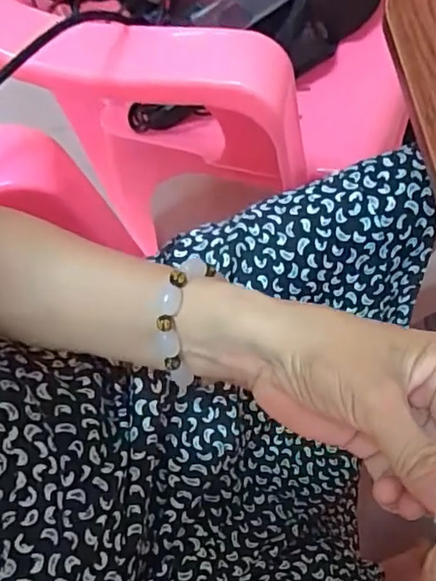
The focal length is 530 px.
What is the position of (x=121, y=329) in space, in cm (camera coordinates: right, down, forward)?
(-4.6, 2.5, 28.4)

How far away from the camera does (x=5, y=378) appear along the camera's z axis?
1.176 ft

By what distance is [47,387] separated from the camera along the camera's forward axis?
0.379 metres

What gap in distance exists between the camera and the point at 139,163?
0.672 metres

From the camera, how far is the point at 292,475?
48.4cm

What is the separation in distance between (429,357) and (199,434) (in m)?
0.244

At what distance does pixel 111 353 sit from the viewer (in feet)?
0.995

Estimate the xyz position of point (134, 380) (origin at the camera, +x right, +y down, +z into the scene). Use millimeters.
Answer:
(-58, 71, 398)

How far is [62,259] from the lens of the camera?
0.999 ft

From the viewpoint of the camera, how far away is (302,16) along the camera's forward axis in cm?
61.7

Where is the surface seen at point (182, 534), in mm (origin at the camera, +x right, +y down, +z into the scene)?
(-28, 191, 389)

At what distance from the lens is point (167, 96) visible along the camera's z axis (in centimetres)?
44.1

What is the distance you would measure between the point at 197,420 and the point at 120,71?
0.264 m

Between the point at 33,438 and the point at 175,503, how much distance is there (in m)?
0.117

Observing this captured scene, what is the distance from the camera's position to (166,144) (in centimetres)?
64.1

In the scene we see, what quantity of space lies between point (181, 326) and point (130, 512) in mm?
172
